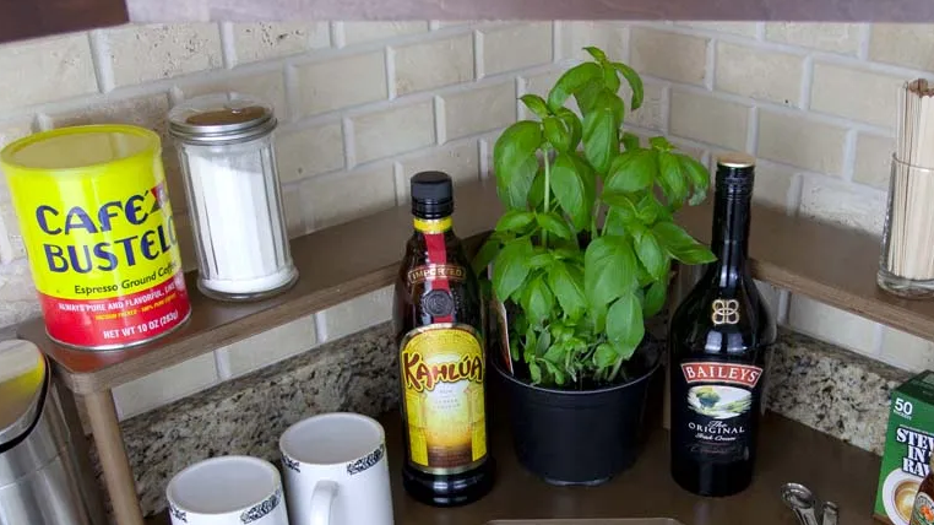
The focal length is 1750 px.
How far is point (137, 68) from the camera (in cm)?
116.8
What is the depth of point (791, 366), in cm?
139.0
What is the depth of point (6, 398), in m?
1.072
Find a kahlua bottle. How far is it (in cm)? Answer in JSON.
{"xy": [441, 355], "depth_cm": 122.1}
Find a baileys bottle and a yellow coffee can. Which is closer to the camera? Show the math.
Baileys bottle: pixel (720, 351), depth ≈ 123.8 cm
Yellow coffee can: pixel (98, 234), depth ≈ 106.7 cm
Comparison: 106.7 < 123.8
Closer: yellow coffee can
